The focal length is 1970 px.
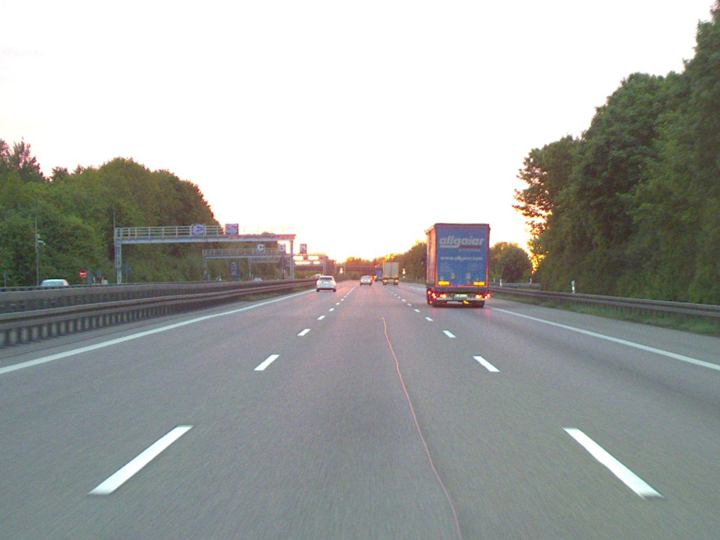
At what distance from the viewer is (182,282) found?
69.4m

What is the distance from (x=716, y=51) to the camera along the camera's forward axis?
208 feet

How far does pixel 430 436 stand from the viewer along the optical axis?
1860 cm

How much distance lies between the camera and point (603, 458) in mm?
16627

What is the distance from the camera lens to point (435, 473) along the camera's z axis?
15.3 meters

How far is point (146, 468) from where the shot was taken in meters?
15.4

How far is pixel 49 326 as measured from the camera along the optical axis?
43224mm
